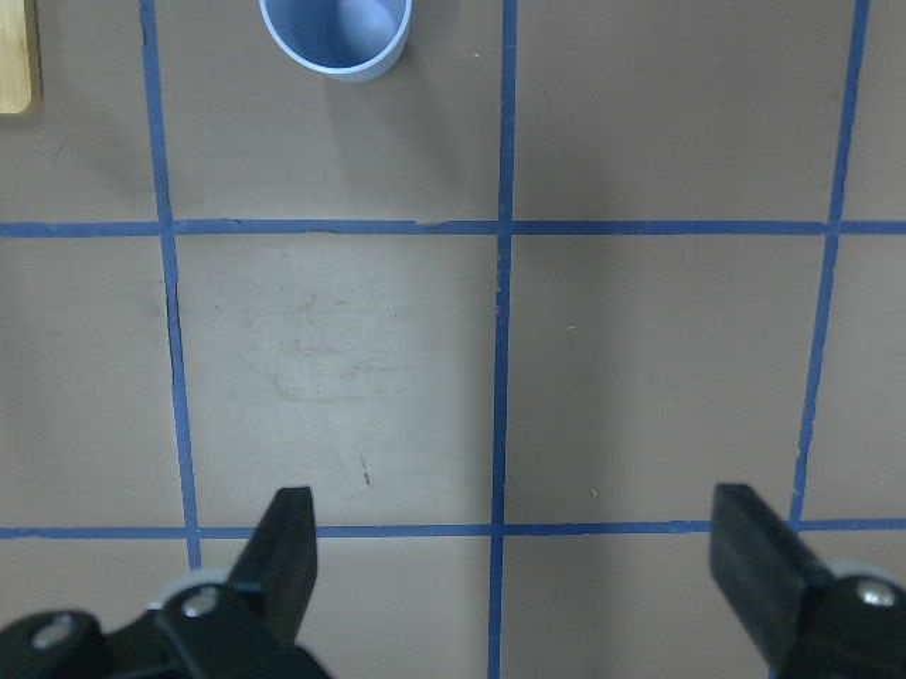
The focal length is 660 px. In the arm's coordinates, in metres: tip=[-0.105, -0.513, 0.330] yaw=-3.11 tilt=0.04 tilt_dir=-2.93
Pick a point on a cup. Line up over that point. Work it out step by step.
Cup: pixel (350, 41)
Spot straight below the gripper: (470, 301)
Error right in the picture ≈ -0.078 m
Error up in the picture ≈ 0.178 m
Picture right, in the arm's axes = (cos(yaw), sin(yaw)) = (cos(-3.11), sin(-3.11)) = (-1.000, -0.032)
Picture up, in the arm's axes = (-sin(yaw), cos(yaw)) = (0.032, -1.000)
Move = error right · picture right + error up · picture up = -0.078 · (-1.000, -0.032) + 0.178 · (0.032, -1.000) = (0.084, -0.176) m
New position = tip + move = (-0.105, -0.513) + (0.084, -0.176) = (-0.021, -0.689) m
Distance to move = √(0.084² + (-0.176)²) = 0.195 m
Lined up before the move (within 0.02 m)? 0.195 ≥ 0.02, so no
